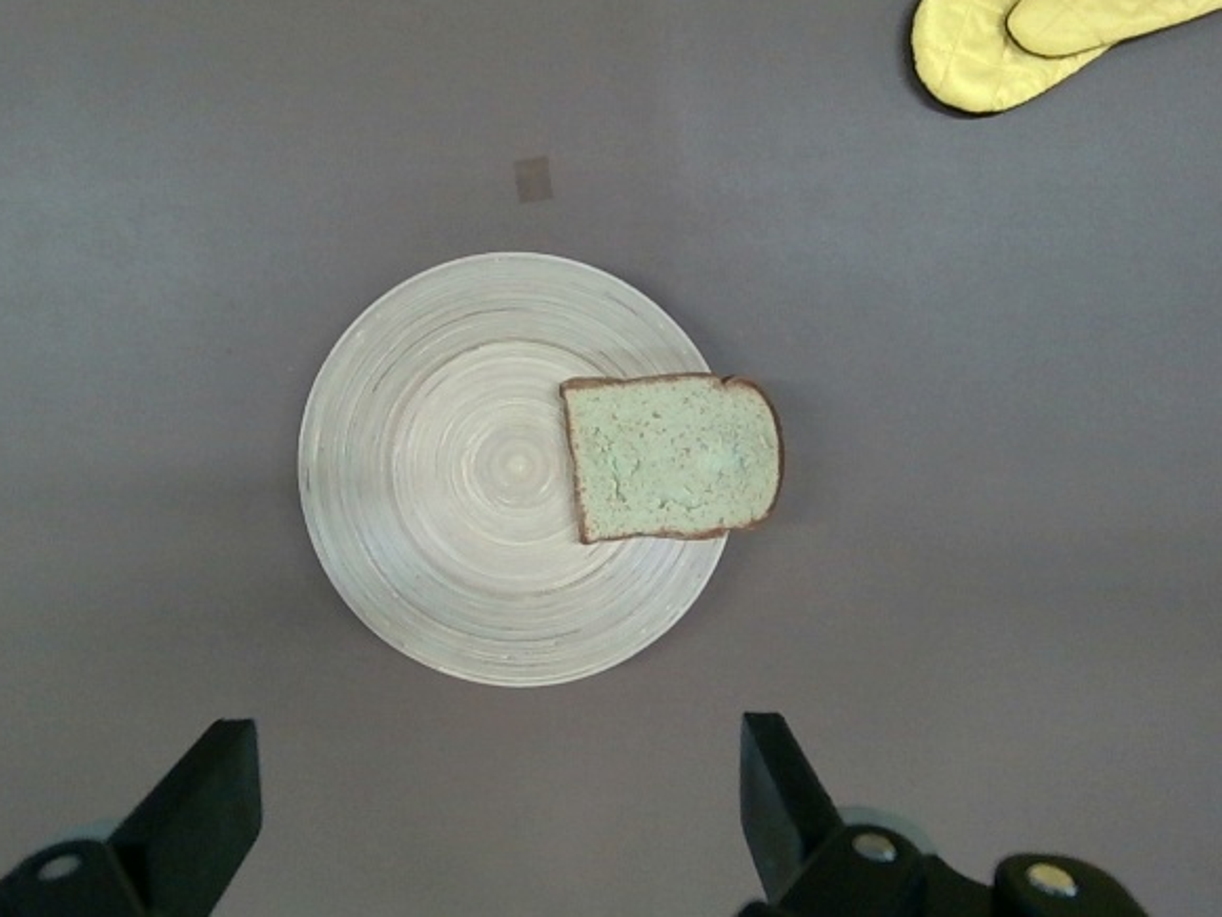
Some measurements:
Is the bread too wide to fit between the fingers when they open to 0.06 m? yes
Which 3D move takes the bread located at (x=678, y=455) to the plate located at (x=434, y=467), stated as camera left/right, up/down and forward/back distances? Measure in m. left: 0.168 m, then down: 0.011 m, then forward: 0.048 m
